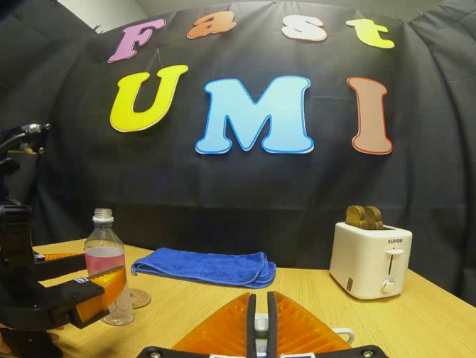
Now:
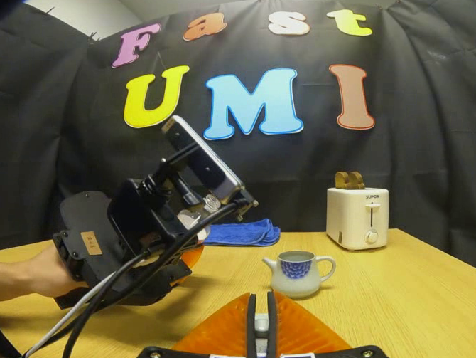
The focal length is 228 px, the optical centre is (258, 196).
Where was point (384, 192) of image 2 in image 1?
[408, 235]
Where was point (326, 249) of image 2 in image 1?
[330, 294]
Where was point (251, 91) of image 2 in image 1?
[255, 100]
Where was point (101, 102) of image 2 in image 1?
[90, 99]
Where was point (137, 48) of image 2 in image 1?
[137, 43]
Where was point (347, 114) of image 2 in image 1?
[363, 136]
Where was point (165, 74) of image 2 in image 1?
[161, 73]
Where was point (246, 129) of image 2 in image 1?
[246, 145]
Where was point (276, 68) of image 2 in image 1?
[287, 76]
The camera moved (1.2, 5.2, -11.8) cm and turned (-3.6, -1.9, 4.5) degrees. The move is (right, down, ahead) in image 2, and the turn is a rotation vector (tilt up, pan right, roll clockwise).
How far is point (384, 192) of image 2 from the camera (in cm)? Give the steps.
Same point in image 1: (408, 235)
Lens distortion: too large to triangulate
Estimated depth ≈ 48.7 cm
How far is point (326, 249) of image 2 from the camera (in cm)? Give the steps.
Same point in image 1: (330, 294)
Lens distortion: too large to triangulate
Estimated depth ≈ 54.9 cm
